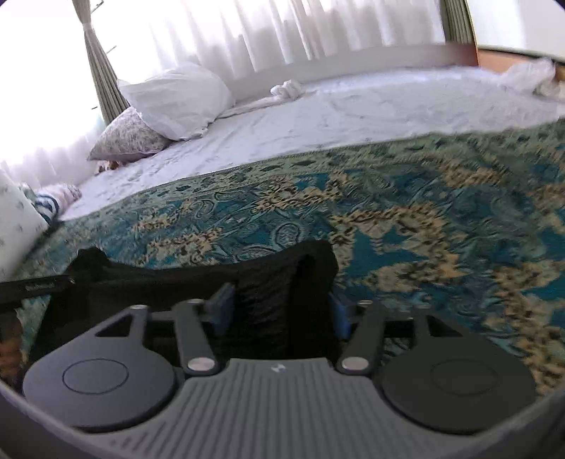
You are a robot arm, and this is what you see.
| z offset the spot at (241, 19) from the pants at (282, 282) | 1.00 metres |
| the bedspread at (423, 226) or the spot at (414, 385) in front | the spot at (414, 385) |
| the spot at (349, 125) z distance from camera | 0.50 metres |
